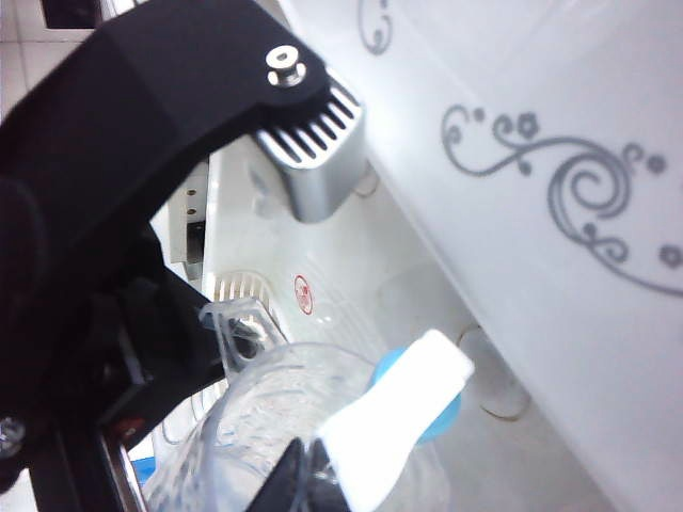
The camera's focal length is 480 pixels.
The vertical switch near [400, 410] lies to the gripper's right.
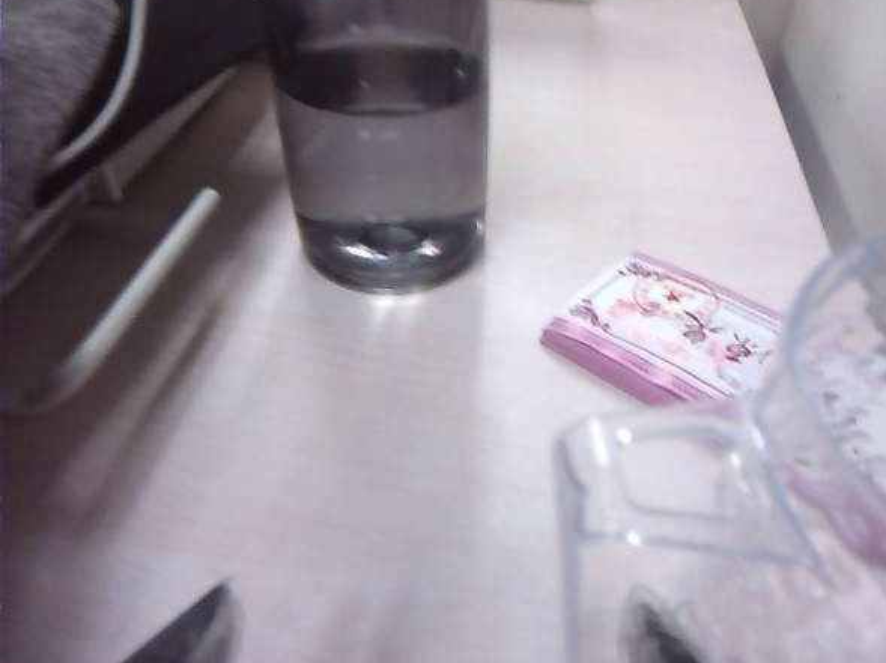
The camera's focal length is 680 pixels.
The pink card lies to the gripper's right.
